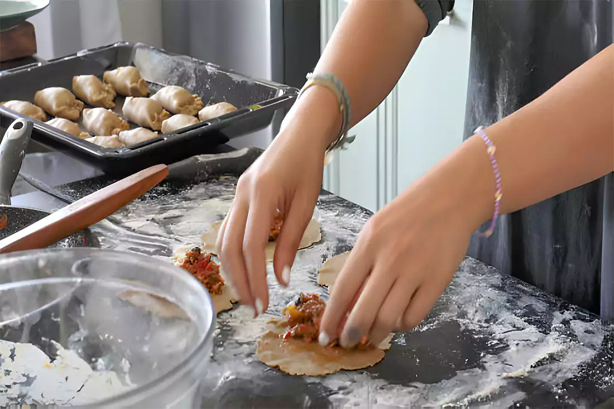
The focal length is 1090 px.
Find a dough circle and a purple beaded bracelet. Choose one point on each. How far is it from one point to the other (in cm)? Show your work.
Dough circle: at (269, 249), depth: about 106.1 cm
Purple beaded bracelet: at (497, 178), depth: about 76.6 cm
Gap in the image plane: about 18.2 cm
Depth gap = 106.1 - 76.6 = 29.5 cm
Distance = sqrt(gap in the image plane^2 + depth gap^2) = sqrt(18.2^2 + 29.5^2) = 34.7 cm
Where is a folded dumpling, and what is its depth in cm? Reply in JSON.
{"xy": [178, 101], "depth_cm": 136.2}
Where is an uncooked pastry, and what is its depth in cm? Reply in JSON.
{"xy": [312, 354], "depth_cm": 87.5}
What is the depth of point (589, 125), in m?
0.760
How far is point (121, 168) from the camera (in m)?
1.128
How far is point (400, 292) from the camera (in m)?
0.751
